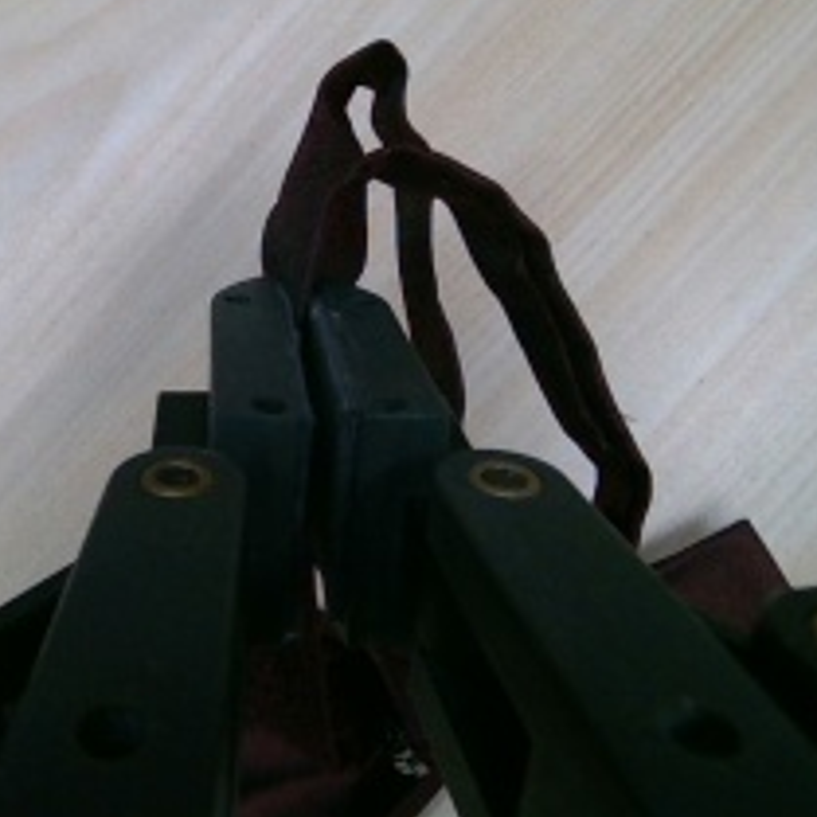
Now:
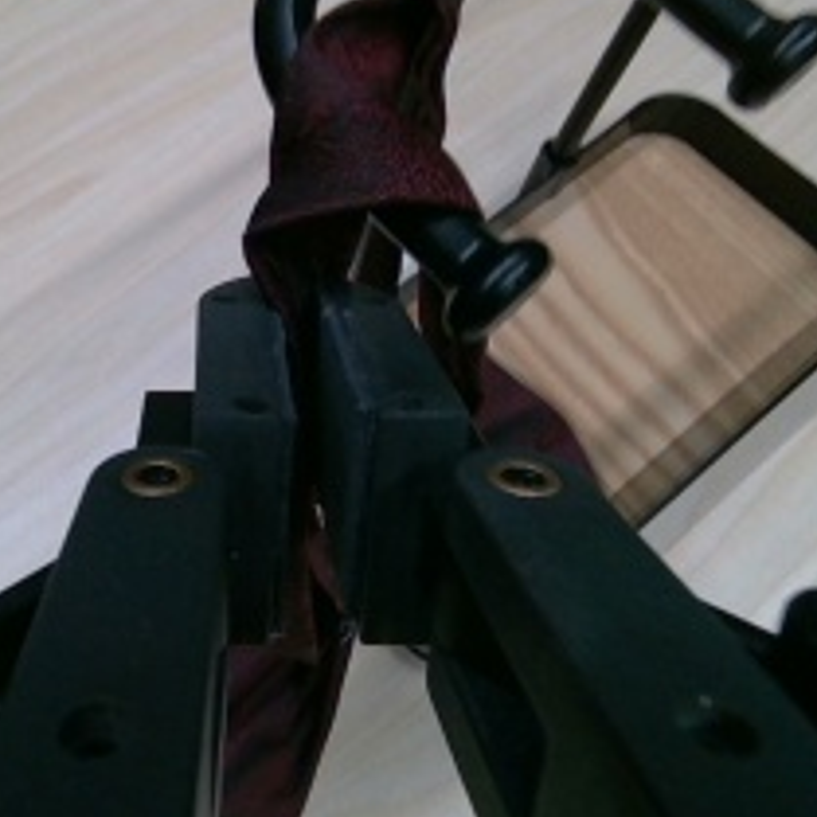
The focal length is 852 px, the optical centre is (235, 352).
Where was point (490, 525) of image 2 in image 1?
on the gripper
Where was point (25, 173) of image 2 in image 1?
out of view
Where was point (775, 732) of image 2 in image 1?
on the gripper
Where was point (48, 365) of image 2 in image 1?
out of view
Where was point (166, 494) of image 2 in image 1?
on the gripper
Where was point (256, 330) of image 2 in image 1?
on the gripper
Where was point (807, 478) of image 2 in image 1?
out of view
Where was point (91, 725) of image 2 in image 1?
on the gripper
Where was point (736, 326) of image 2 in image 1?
out of view
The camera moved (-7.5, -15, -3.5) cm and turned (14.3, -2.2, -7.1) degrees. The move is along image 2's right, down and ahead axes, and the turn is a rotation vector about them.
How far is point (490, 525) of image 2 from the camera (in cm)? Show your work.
Match in image 1: it moves with the camera, so can't triangulate
Estimated depth ≈ 6.9 cm
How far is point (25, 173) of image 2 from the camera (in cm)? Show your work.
Match in image 1: out of view, so can't triangulate
Estimated depth ≈ 33.0 cm
